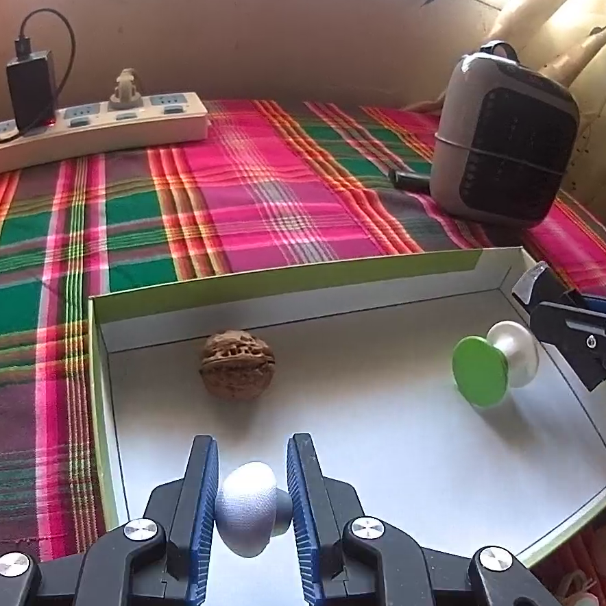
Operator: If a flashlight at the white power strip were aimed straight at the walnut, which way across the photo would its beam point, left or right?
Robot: right
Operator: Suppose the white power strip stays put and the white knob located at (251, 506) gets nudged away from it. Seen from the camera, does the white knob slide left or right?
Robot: right
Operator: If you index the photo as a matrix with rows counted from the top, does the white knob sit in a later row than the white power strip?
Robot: yes
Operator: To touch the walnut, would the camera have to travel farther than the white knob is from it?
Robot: yes
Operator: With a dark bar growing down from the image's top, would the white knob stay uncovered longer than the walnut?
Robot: yes
